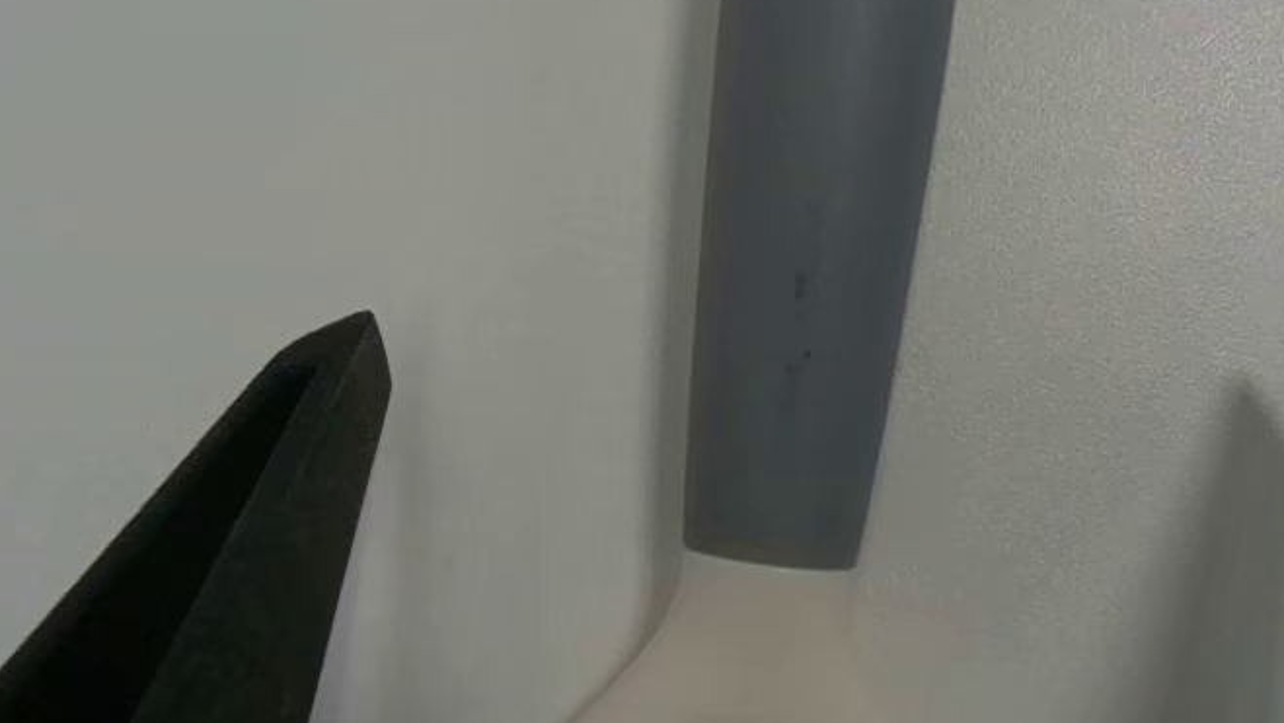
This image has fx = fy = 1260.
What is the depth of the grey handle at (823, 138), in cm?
12.8
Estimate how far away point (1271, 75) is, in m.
0.145
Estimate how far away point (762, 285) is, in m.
0.123
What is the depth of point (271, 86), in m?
0.144
